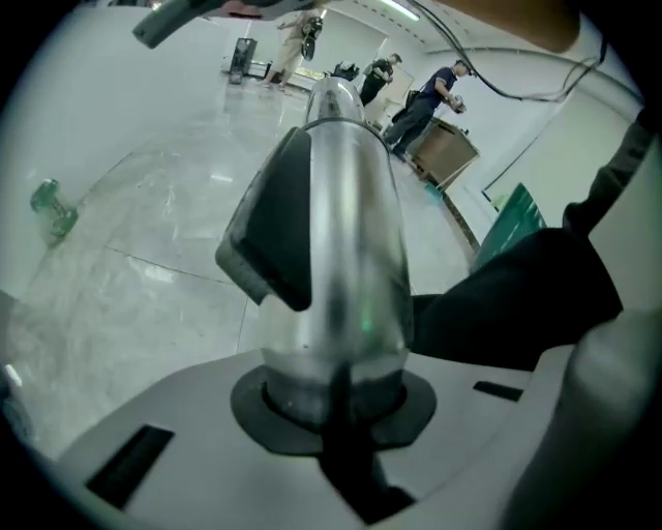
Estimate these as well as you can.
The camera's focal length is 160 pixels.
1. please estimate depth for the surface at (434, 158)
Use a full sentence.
The distance from the camera to the surface at (434, 158) is 1548 mm.
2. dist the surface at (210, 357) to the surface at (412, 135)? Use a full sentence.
Going straight from the surface at (210, 357) to the surface at (412, 135) covers 2719 mm.
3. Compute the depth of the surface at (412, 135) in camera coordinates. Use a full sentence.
The z-distance from the camera to the surface at (412, 135) is 1623 mm.
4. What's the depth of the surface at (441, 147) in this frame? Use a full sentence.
The camera is separated from the surface at (441, 147) by 1416 mm.
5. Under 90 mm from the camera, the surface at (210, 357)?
no
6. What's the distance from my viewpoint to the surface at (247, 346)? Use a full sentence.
The surface at (247, 346) sits 253 mm from the camera.
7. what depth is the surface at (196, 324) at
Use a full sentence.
The distance from the camera to the surface at (196, 324) is 227 mm.
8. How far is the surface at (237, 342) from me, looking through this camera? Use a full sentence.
The distance between the lens and the surface at (237, 342) is 249 mm.
